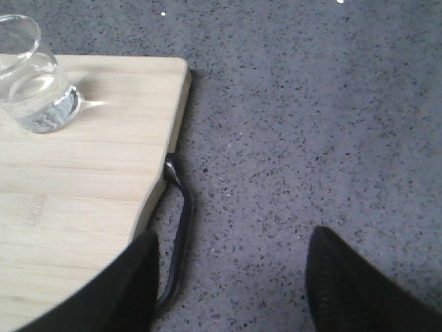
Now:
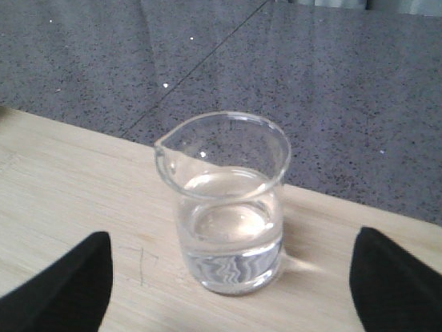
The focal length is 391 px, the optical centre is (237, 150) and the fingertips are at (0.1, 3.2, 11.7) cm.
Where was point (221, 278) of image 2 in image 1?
[41, 123]
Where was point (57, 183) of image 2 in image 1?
out of view
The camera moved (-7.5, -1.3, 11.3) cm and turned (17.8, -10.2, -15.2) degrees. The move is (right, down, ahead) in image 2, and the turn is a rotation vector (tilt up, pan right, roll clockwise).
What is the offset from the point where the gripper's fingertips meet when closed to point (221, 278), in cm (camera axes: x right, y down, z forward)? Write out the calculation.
Match in image 1: (41, 123)
Lens distortion: small
Corrected for the turn = (41, 123) rotated by (-17.8, 10.2, 15.2) degrees = (117, 203)
Parallax in x = 117 - 221 = -104 px
Pixels from centre = 117 - 237 = -120 px
Depth = (focal length × move right - pixels from centre × move ahead) / parallax = (391 × (-7.5) - (-120) × 11.3) / (-104) = (-2932.5 - (-1356)) / (-104) = -1576.5 / (-104) = 15.2 cm
Right of the camera = (x - centre x) × depth / focal length = (221 - 237) × 15.2 / 391 = -0.6 cm
Down from the camera = (y - centre y) × depth / focal length = (278 - 150) × 15.2 / 391 = 5.0 cm
From the fingertips = (right, down, depth) - fingertips = (-0.6, 5.0, 15.2) - (0.1, 3.2, 11.7) = (-0.7, 1.8, 3.5) cm
Between the fingers? no
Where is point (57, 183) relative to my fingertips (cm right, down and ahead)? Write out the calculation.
Match in image 1: out of view, so can't triangulate
Depth ≈ 21.7 cm
Right of the camera = (x - centre x) × depth / focal length = (57 - 237) × 21.7 / 391 = -10.0 cm
Down from the camera = (y - centre y) × depth / focal length = (183 - 150) × 21.7 / 391 = 1.8 cm
From the fingertips = (right, down, depth) - fingertips = (-10.0, 1.8, 21.7) - (0.1, 3.2, 11.7) = (-10.1, -1.4, 10.0) cm
Between the fingers? no
